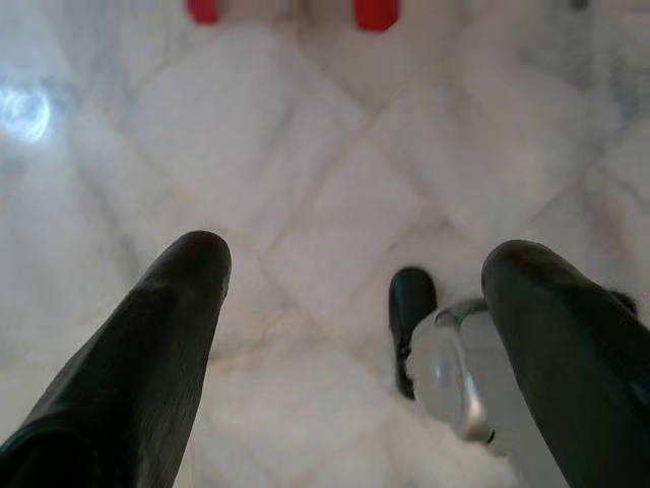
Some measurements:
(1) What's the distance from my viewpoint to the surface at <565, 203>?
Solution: Approximately 59.3 centimetres.
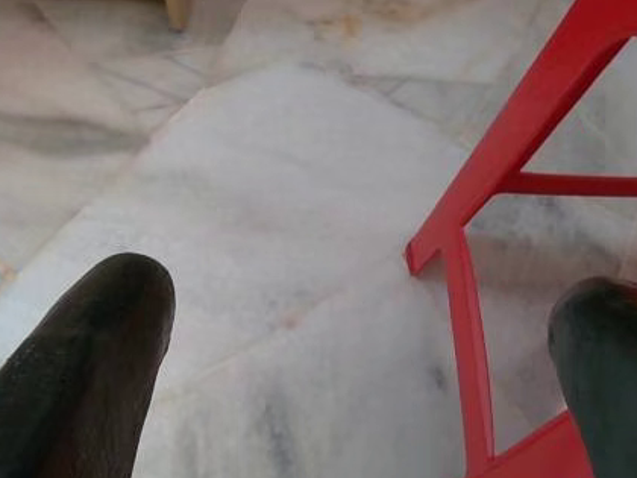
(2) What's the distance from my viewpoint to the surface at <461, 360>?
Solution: Approximately 50.1 centimetres.
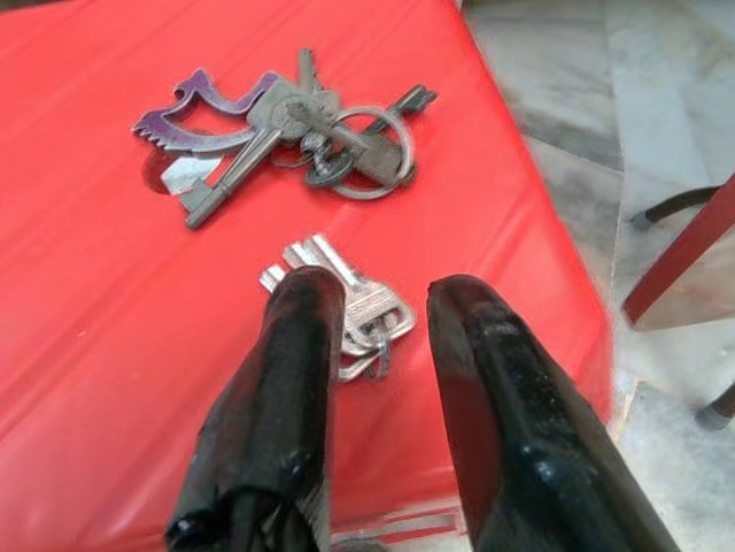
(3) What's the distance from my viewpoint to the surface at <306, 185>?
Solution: Approximately 16.8 centimetres.
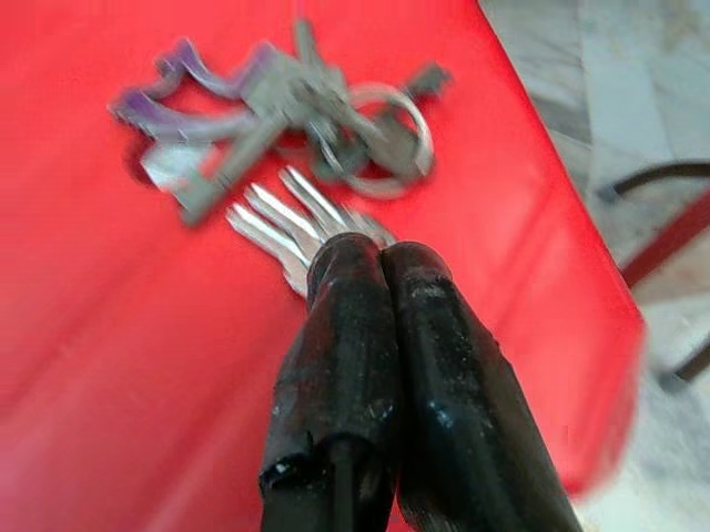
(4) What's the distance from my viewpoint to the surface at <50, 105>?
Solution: Approximately 15.8 centimetres.
